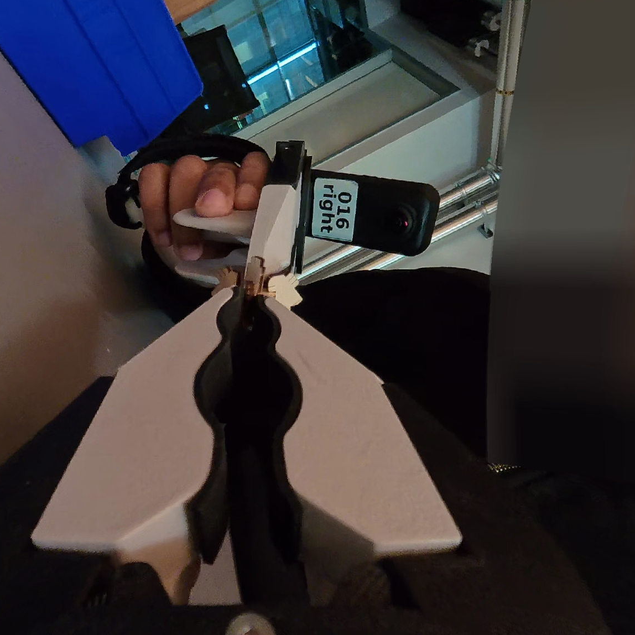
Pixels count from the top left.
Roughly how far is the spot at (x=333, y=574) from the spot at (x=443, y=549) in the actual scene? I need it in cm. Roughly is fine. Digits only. 2
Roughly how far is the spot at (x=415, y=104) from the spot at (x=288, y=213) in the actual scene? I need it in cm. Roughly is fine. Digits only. 380
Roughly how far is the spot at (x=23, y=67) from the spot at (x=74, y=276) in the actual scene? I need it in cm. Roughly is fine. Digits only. 16
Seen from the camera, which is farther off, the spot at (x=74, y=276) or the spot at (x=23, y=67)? spot at (x=23, y=67)
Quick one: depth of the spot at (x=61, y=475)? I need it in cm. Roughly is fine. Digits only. 7
